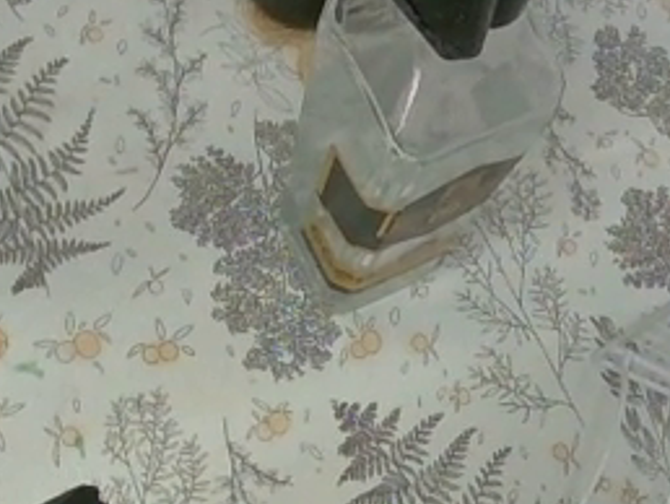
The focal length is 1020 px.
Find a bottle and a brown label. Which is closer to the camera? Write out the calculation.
Bottle: at (411, 136), depth ~ 31.6 cm
Brown label: at (372, 227), depth ~ 37.2 cm
Comparison: 31.6 < 37.2
Closer: bottle
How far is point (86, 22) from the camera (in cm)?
49.9
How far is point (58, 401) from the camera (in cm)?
46.0
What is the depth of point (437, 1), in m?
0.242
